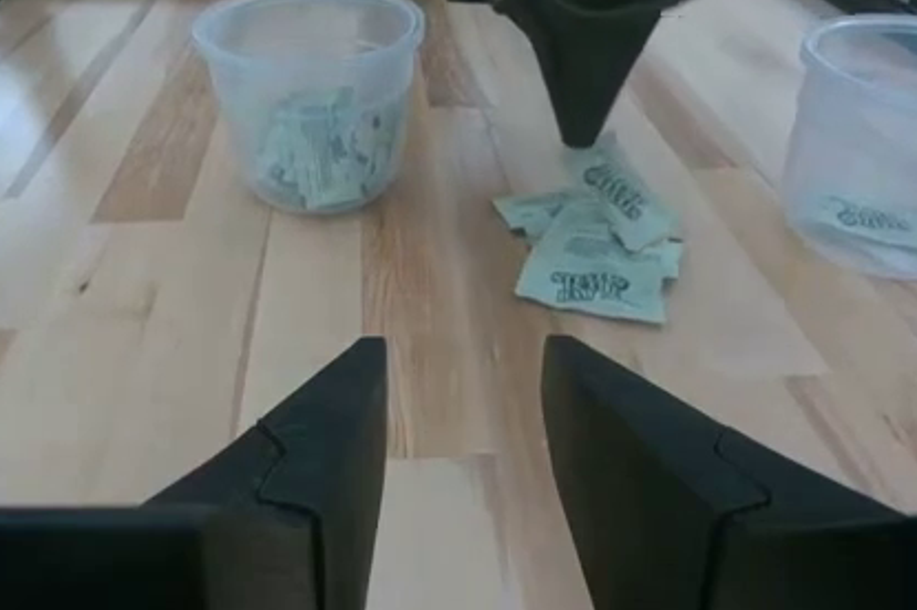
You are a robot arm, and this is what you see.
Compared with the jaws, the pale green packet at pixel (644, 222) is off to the right.
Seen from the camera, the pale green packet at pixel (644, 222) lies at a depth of 346 millimetres.
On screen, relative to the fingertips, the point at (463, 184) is higher.
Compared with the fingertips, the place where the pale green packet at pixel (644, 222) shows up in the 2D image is higher.
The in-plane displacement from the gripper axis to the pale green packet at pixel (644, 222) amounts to 107 millimetres to the right and 58 millimetres down.
